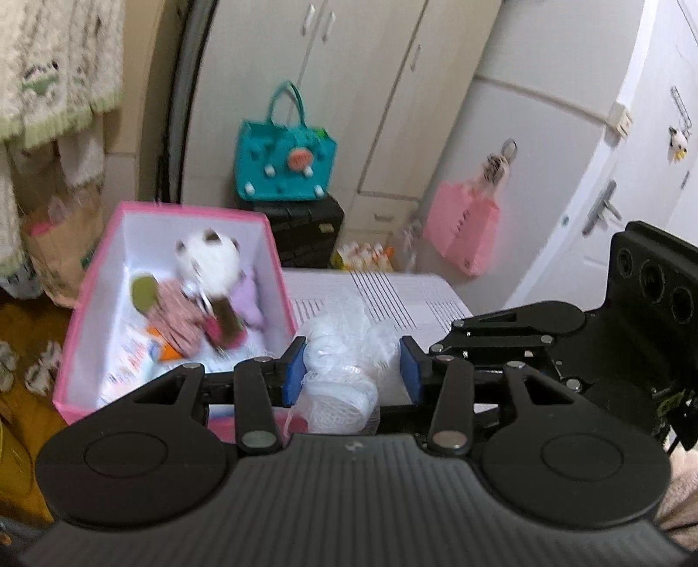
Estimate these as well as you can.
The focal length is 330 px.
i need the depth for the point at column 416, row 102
Around 1.13 m
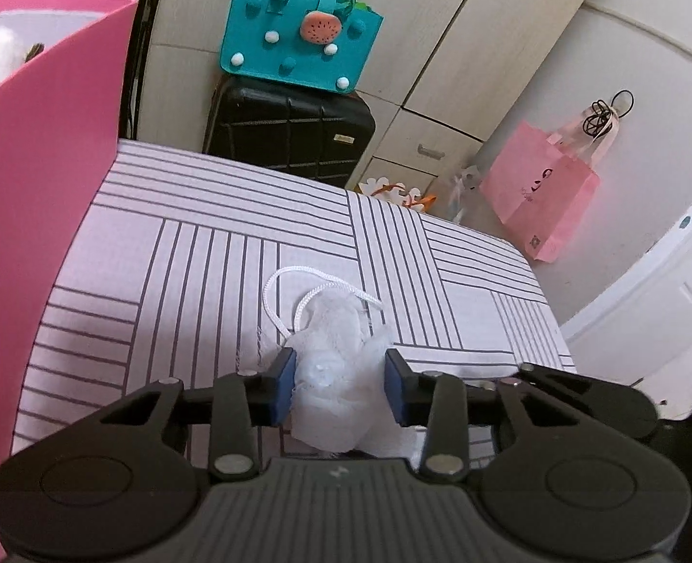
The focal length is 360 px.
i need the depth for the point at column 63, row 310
Around 0.13 m
